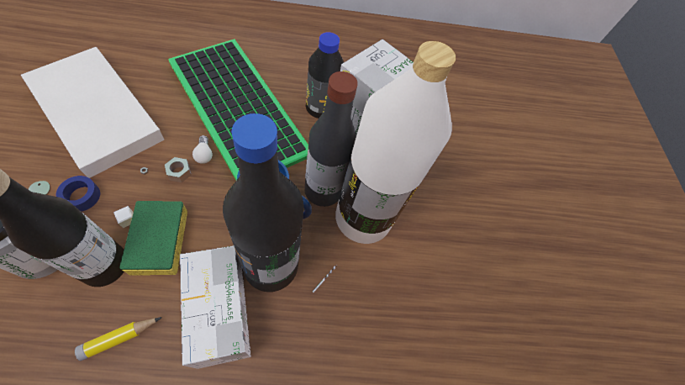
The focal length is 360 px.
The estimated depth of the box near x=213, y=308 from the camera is 395mm.
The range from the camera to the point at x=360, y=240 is 528mm.
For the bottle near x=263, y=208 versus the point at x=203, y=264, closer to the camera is the bottle near x=263, y=208.
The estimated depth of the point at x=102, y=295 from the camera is 453mm.
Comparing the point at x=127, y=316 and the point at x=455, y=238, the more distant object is the point at x=455, y=238.
